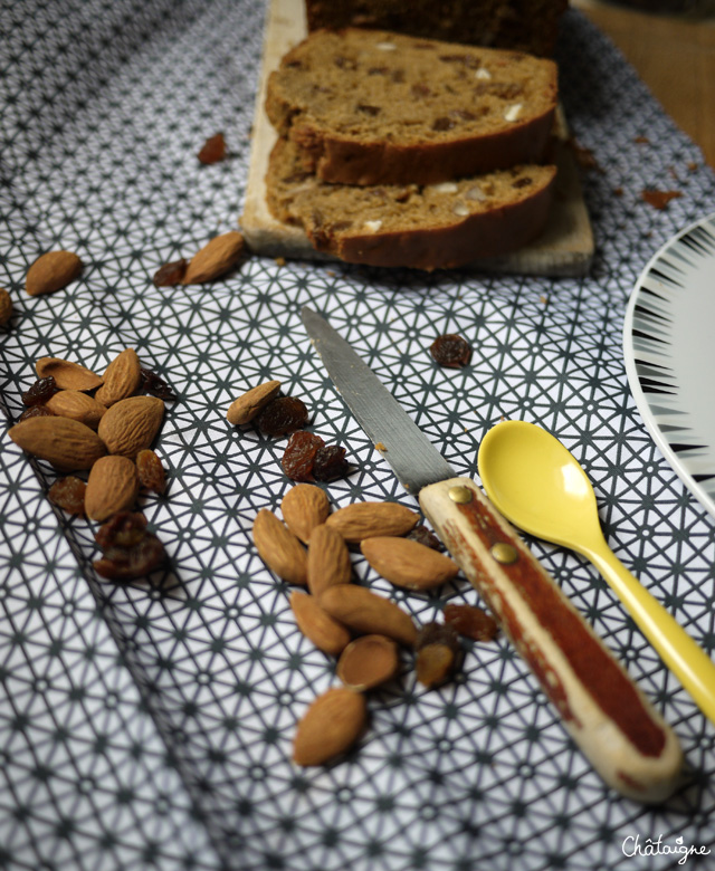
Along its longest axis, how long is the almond @ (368, 612)? Tell me briefly.
It's about 2.5cm long.
Roughly how long would you say the whole almond with brown skin @ (59, 442) is? Tell me briefly.
Approximately 2.6cm.
What width must the gripper clear to close on the whole almond with brown skin @ (59, 442)? Tell me briefly.
Probably around 1.3cm.
Depth reading at the almond @ (368, 612)? Tell me briefly.
The depth is 24.2cm.
